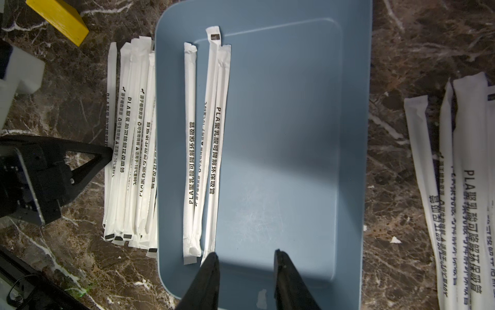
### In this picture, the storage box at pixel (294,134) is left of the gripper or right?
right

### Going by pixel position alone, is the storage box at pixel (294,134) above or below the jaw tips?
above

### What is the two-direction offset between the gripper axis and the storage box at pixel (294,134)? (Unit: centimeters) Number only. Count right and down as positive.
(4.9, -3.0)

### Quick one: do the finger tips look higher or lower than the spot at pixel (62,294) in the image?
higher

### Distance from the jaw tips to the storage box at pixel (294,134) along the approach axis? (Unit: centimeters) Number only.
10.4

